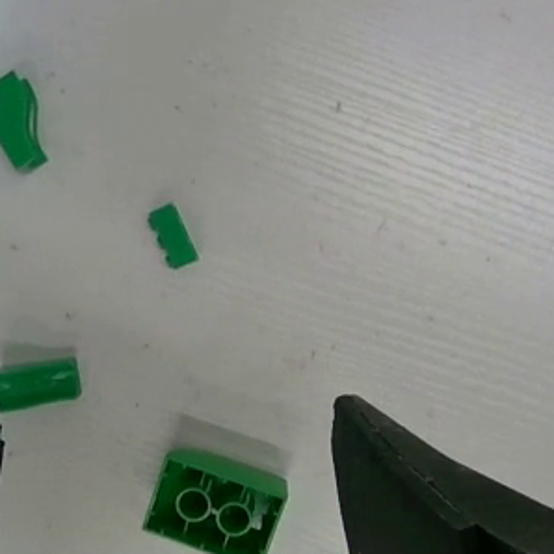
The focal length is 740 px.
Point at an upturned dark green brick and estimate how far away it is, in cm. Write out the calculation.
Pixel: (214, 506)
Edges: (157, 484), (275, 525)
Size in pixels = √((275 - 157)² + (525 - 484)²) = 125 px
Physical size ≈ 4.7 cm
Distance from the camera = focal length × physical size / size in pixels = 740 × 4.7 / 125 = 27.8 cm
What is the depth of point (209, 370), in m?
0.290
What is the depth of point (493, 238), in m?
0.273
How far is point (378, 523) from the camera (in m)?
0.113
